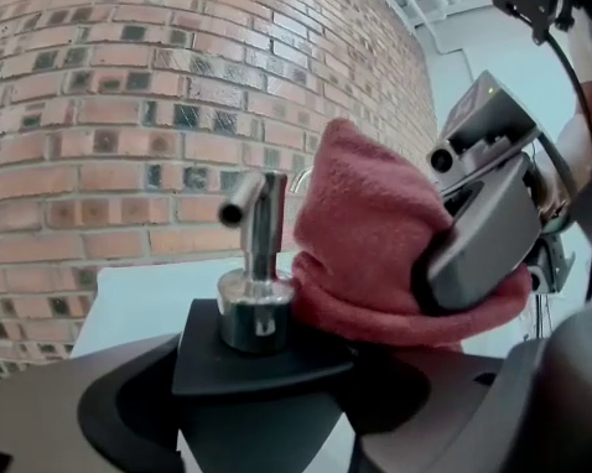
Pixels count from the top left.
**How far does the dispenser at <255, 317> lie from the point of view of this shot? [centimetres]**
The camera is 7.5 centimetres from the dispenser at <255, 317>.

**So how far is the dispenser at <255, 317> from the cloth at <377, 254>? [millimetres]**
Somewhere around 54 millimetres.

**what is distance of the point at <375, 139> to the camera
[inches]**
It's about 27.5 inches away.

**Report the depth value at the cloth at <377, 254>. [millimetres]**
The depth is 61 millimetres.

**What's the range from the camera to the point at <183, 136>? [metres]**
Its depth is about 0.288 metres.

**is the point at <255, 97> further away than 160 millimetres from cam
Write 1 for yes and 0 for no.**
1

